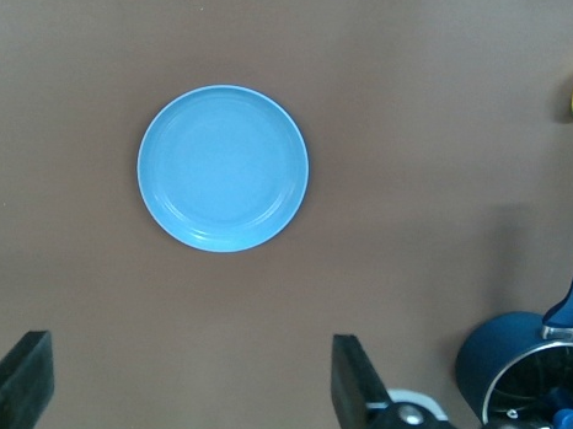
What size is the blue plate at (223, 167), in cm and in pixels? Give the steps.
Actual size ≈ 20.1 cm
Edge pixels: (138, 168), (308, 168)
Size in pixels = 308 - 138 = 170 px
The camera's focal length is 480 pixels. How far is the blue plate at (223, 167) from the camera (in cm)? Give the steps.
Depth = focal length × actual size / size in pixels = 480 × 20.1 / 170 = 56.8 cm
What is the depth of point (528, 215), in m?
0.598
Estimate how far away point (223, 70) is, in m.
0.559
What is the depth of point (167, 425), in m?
0.660
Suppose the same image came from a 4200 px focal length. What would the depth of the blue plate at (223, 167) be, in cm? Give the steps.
Depth = focal length × actual size / size in pixels = 4200 × 20.1 / 170 = 496.6 cm
